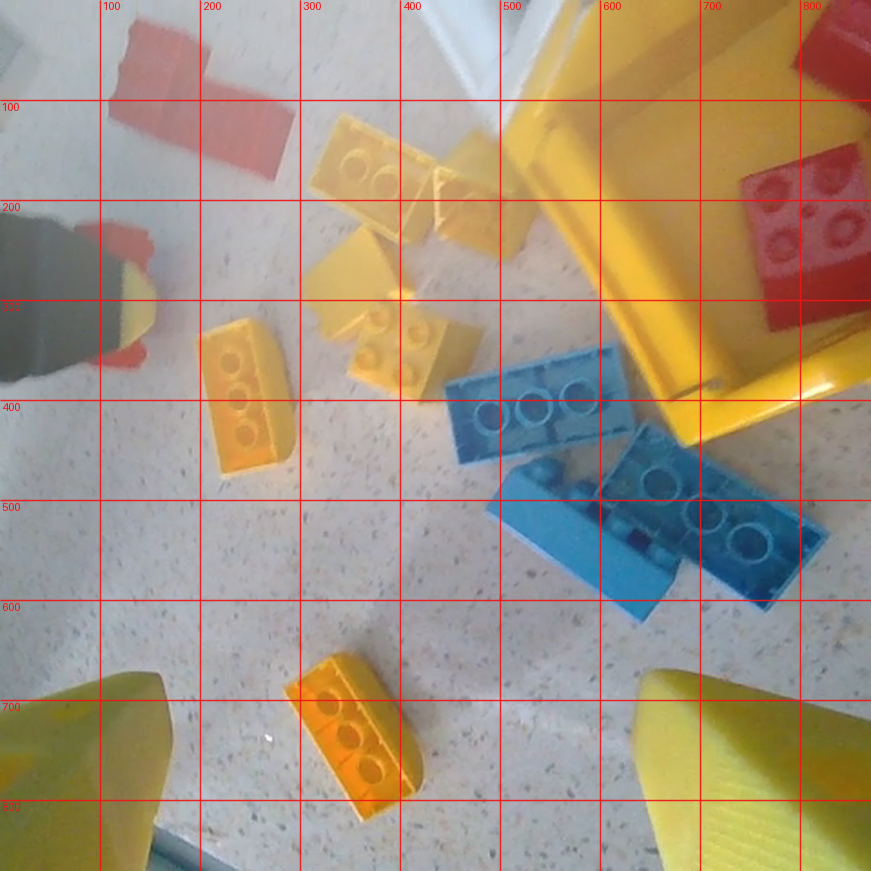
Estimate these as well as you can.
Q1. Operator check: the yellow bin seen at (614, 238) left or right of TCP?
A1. right

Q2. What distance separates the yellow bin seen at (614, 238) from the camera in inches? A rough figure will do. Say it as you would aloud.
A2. nine inches

